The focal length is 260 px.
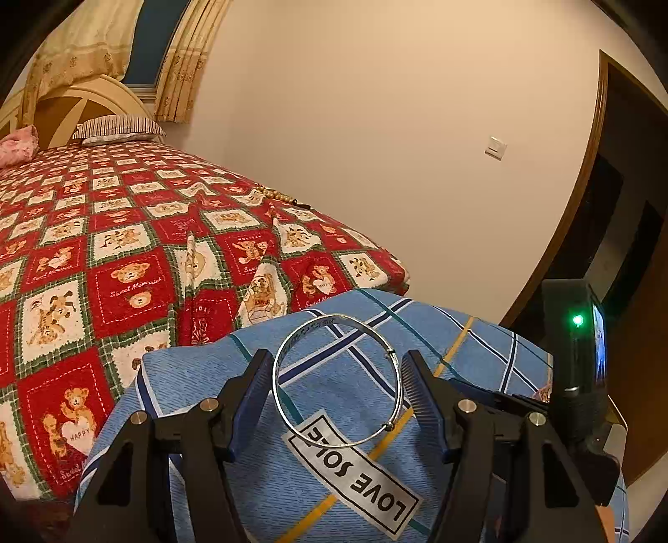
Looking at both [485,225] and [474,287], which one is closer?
[485,225]

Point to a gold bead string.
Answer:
[277,195]

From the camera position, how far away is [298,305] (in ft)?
0.896

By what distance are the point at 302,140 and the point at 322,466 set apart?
66.77 inches

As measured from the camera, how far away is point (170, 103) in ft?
3.860

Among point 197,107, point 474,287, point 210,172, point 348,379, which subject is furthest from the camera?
point 197,107

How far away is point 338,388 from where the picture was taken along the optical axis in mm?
177

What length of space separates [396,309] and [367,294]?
36 millimetres

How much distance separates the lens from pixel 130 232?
242 millimetres

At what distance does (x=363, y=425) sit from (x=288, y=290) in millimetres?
163

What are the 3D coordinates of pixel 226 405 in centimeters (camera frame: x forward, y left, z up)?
(7.5, 3.7, -4.0)

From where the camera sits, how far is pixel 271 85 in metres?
1.398

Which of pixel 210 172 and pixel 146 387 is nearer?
pixel 146 387

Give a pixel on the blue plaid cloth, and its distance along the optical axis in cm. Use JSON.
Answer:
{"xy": [459, 359], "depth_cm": 24.6}

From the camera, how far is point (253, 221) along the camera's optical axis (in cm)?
36.9

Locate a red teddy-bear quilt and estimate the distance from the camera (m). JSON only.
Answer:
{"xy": [125, 251], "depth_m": 0.211}

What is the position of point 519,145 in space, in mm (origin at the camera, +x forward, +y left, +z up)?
(849, -869, 677)

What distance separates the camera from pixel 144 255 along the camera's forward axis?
0.219 metres

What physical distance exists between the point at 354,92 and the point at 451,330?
4.831 feet

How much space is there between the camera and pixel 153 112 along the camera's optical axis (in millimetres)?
1123

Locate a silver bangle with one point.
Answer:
(338, 377)
